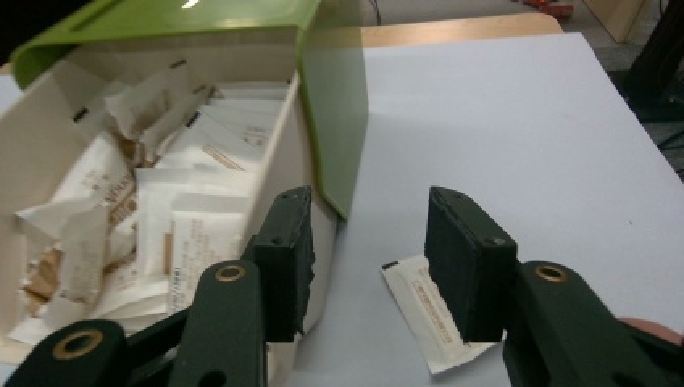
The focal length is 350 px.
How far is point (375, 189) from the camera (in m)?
0.24
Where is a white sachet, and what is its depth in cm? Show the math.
Position in the image: (447, 353)
Edge pixels: (413, 259), (464, 363)
Size in the image = √((464 − 413)² + (363 − 259)²) = 116 px
Actual size ≈ 5.9 cm
Distance = focal length × actual size ÷ size in the image = 350 × 5.9 ÷ 116 = 17.8 cm
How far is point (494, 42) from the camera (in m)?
0.35
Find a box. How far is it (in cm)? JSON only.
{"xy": [276, 39], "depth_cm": 17.3}
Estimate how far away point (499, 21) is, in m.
0.41
